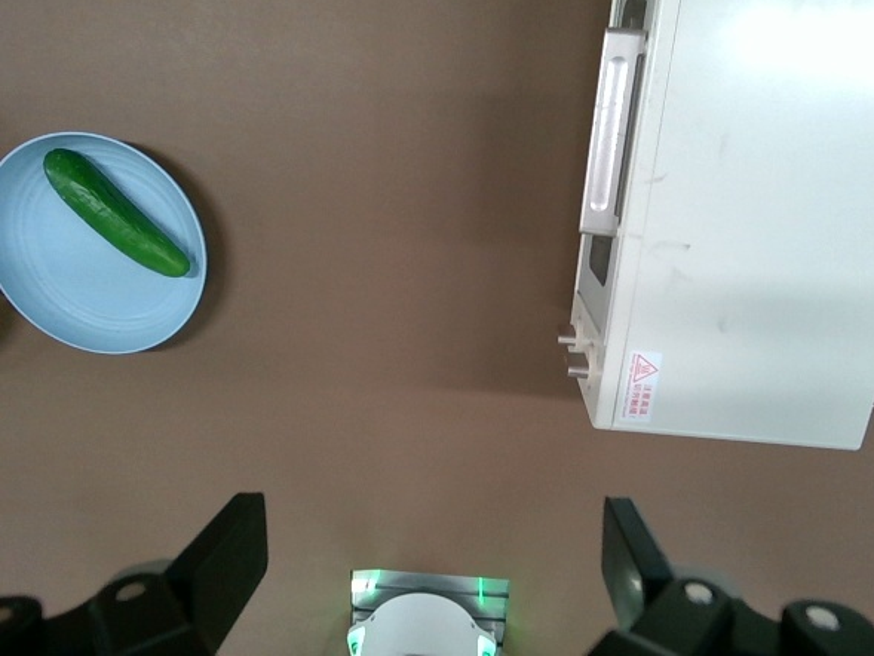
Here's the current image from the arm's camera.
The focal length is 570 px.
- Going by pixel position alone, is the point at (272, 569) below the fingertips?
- Yes.
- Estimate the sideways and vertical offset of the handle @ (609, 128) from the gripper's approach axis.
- 3.6 inches right, 5.4 inches up.
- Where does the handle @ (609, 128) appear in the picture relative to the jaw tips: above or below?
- Above.
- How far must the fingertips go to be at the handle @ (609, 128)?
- Roughly 11.6 inches.
